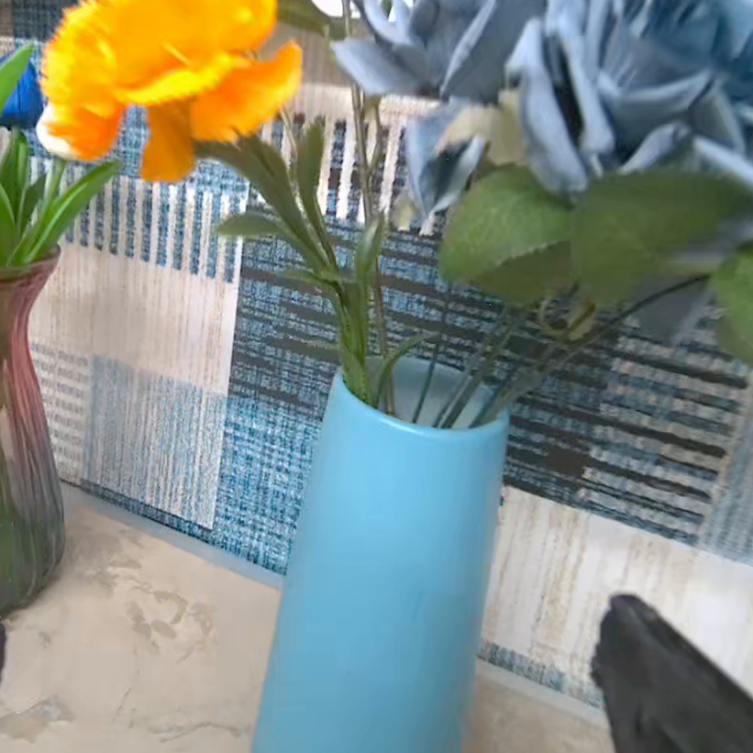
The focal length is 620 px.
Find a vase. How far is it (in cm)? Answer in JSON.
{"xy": [370, 676], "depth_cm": 24.8}
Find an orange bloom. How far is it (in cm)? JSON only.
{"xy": [156, 46], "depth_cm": 16.3}
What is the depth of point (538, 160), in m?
0.145
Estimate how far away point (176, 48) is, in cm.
16.2
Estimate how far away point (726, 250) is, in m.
0.140
